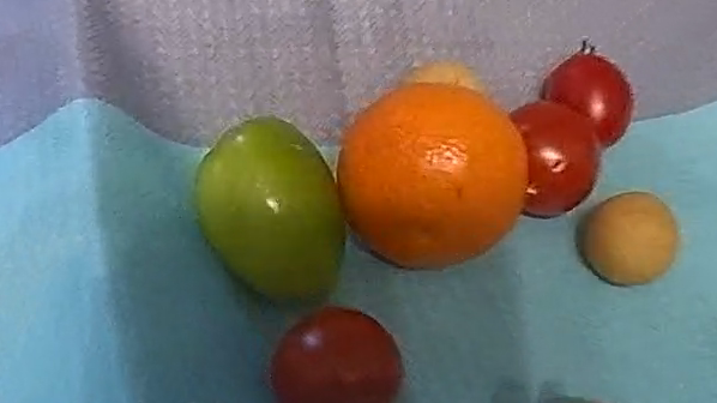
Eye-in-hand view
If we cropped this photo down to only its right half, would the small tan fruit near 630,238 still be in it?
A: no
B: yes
B

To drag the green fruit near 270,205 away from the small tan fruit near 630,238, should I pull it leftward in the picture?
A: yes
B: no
A

